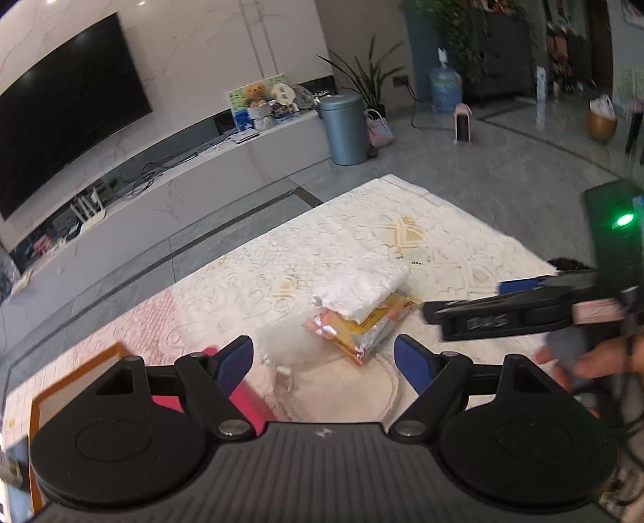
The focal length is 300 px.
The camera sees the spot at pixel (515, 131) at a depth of 169.6 cm.
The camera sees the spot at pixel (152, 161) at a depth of 154.4 cm.
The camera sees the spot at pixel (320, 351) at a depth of 34.7 cm.
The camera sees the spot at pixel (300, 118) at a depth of 164.4 cm.
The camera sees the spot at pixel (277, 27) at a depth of 141.8 cm.
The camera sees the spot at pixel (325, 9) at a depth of 146.0 cm.
